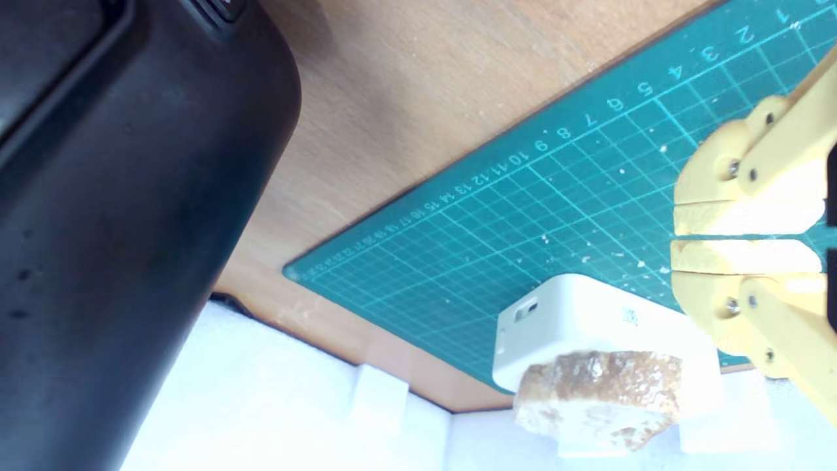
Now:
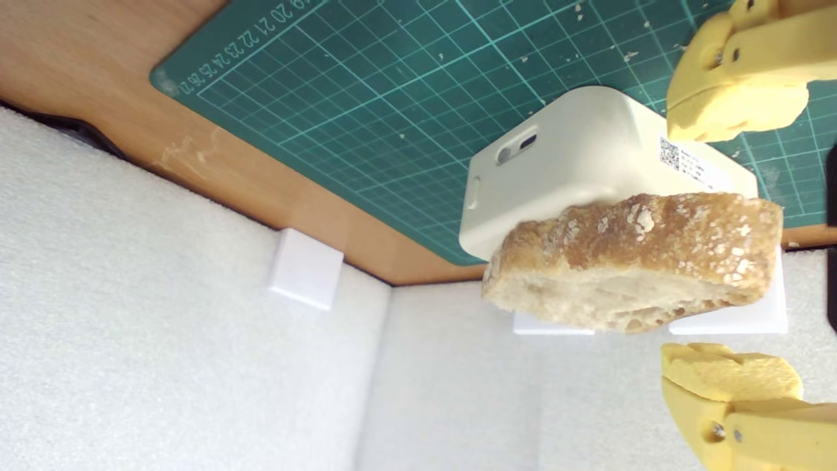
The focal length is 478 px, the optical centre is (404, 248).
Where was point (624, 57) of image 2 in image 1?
[582, 259]
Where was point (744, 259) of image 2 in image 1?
[658, 394]
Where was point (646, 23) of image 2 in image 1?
[588, 243]
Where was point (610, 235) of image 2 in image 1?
[579, 377]
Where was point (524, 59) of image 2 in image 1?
[520, 260]
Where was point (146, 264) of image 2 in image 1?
[262, 396]
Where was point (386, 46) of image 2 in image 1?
[432, 254]
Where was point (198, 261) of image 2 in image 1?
[298, 393]
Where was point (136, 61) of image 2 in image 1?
[275, 262]
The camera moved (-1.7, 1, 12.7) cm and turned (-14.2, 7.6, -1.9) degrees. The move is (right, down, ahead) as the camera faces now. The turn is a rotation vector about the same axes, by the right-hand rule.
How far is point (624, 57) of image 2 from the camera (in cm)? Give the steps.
Same point in image 1: (582, 259)
Lens distortion: small
With the camera's turn undone = (582, 259) rotated by (14.2, -7.6, 1.9) degrees = (517, 145)
Disparity in x = 517 − 624 = -107 px
Pixels from centre = 517 − 404 = 113 px
Depth = (focal length × move right − pixels from centre × move ahead) ÷ disparity = (478 × (-1.7) − 113 × 12.7) ÷ (-107) = (-812.6 − 1435.1) ÷ (-107) = -2247.7 ÷ (-107) = 21.0 cm
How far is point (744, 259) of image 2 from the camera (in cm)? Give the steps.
Same point in image 1: (658, 394)
Lens distortion: small
With the camera's turn undone = (658, 394) rotated by (14.2, -7.6, 1.9) degrees = (570, 273)
Disparity in x = 570 − 744 = -174 px
Pixels from centre = 570 − 404 = 166 px
Depth = (focal length × move right − pixels from centre × move ahead) ÷ disparity = (478 × (-1.7) − 166 × 12.7) ÷ (-174) = (-812.6 − 2108.2) ÷ (-174) = -2920.8 ÷ (-174) = 16.8 cm
